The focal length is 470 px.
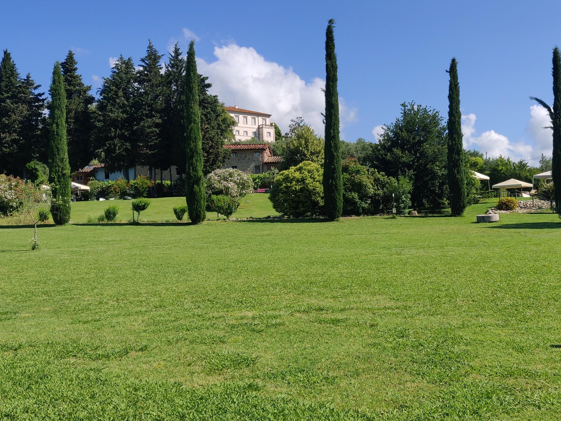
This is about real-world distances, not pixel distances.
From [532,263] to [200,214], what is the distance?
17422 mm

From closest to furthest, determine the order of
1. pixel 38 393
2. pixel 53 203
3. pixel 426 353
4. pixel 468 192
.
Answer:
1. pixel 38 393
2. pixel 426 353
3. pixel 53 203
4. pixel 468 192

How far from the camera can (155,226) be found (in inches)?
927

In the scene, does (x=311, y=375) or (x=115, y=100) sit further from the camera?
(x=115, y=100)

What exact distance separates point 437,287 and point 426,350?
302 centimetres

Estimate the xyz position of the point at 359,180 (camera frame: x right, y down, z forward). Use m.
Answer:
(4.51, -1.68, 26.74)

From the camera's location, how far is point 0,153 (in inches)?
1667

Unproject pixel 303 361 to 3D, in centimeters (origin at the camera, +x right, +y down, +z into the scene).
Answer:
(22, 143, 445)

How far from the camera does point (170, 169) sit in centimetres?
4674

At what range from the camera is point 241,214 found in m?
31.3

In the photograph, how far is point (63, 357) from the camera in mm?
4691

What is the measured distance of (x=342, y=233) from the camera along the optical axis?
698 inches

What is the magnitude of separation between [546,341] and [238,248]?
9.39 meters

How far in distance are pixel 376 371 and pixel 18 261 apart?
33.3 ft

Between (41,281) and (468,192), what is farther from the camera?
(468,192)

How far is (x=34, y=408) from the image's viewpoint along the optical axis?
11.8 ft

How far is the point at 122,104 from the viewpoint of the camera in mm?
43819

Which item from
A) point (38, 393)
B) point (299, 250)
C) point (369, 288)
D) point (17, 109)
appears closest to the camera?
point (38, 393)

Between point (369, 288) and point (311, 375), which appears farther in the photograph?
point (369, 288)

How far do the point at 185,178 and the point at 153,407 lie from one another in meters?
21.4

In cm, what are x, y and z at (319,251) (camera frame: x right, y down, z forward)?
(102, 108, 1248)

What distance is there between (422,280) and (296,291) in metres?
2.28

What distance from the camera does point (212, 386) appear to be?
3939 millimetres
